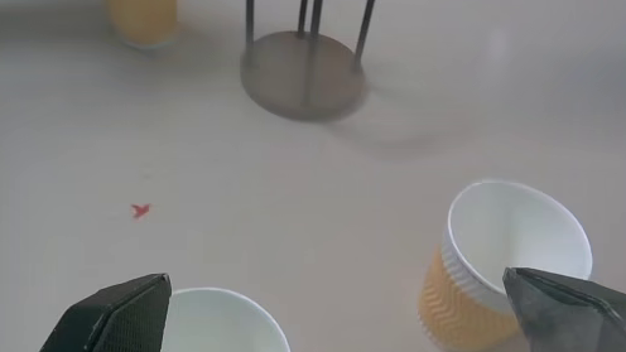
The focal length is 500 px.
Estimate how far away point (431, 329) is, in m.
0.301
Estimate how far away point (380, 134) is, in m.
0.398
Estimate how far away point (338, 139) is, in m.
0.389
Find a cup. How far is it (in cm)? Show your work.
Position in the image: (504, 223)
Opposite edges: (419, 313), (563, 205)
Span in pixels = sqrt((563 - 419)^2 + (313 - 205)^2) = 180 px
Physical span: about 9.9 cm
Depth = focal length * physical span / span in pixels = 500 * 9.9 / 180 = 27.5 cm
